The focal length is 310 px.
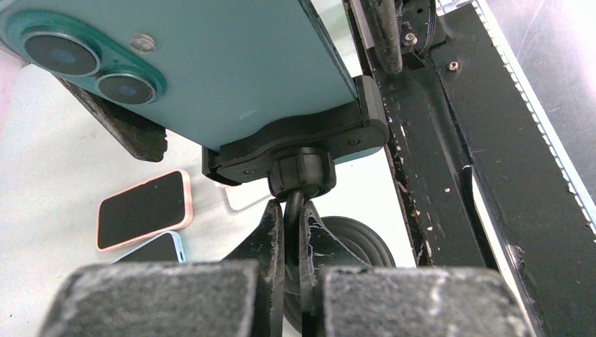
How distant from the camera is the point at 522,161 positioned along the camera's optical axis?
0.866ft

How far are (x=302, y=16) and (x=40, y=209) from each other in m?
0.60

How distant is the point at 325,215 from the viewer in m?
0.32

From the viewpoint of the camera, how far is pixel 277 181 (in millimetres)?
131

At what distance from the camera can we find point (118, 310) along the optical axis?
0.03 m

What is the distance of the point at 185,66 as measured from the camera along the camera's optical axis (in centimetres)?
9.3

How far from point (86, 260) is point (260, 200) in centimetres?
27.3

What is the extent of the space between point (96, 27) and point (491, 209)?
29.3 cm

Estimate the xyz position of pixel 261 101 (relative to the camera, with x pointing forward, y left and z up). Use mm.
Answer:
(113, 13, 25)

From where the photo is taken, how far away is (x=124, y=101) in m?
0.10

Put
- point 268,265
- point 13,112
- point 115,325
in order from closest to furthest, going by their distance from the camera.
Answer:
point 115,325 < point 268,265 < point 13,112

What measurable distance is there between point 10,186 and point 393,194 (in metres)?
0.65

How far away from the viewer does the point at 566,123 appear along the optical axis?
26.3 cm

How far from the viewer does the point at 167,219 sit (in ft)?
1.24

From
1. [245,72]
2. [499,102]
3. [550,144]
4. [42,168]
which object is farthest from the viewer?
[42,168]

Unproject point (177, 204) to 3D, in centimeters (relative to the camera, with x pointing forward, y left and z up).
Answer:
(37.9, 14.8, -4.4)

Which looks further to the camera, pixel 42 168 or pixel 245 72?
pixel 42 168

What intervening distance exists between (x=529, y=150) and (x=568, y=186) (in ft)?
0.13

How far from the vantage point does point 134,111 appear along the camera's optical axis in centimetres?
10.9

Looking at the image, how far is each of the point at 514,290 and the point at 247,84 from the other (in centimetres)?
26.1

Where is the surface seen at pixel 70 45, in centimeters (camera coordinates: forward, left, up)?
(7.5, 5.5, 3.0)

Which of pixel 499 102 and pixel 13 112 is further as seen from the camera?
pixel 13 112

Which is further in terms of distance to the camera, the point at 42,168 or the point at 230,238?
the point at 42,168
